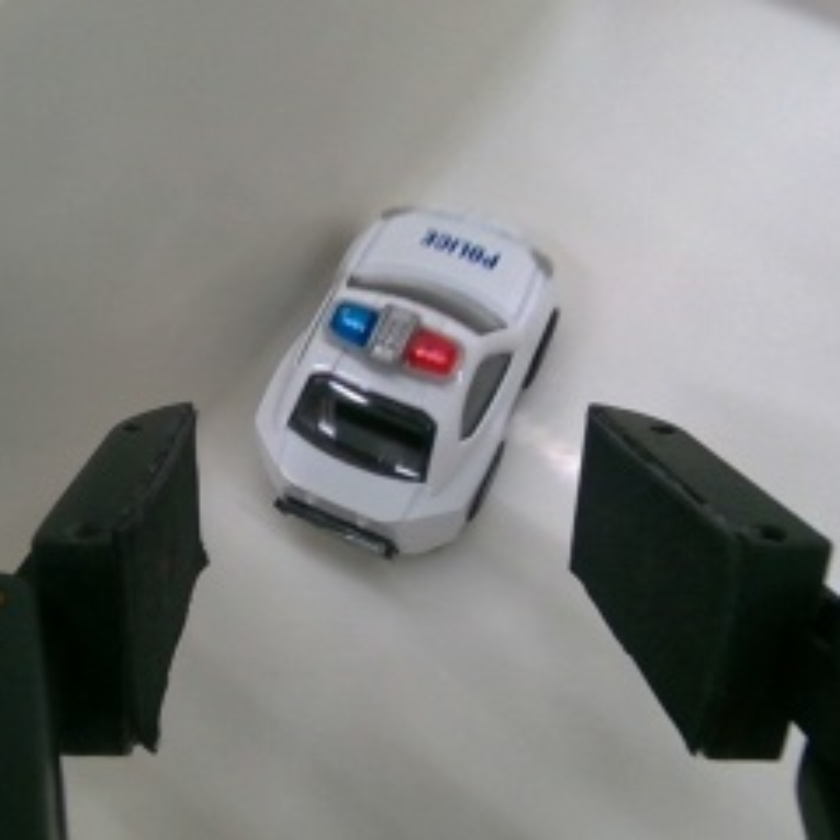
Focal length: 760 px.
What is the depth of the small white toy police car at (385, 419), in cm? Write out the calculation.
Real size ~ 6.2 cm
Edge pixels: (336, 534), (470, 222)
Apparent size = sqrt((470 - 336)**2 + (534 - 222)**2) = 340 px
Distance from the camera = focal length * real size / apparent size = 760 * 6.2 / 340 = 13.9 cm
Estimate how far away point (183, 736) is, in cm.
14.2
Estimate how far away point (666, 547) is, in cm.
7.9
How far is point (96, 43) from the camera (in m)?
0.086
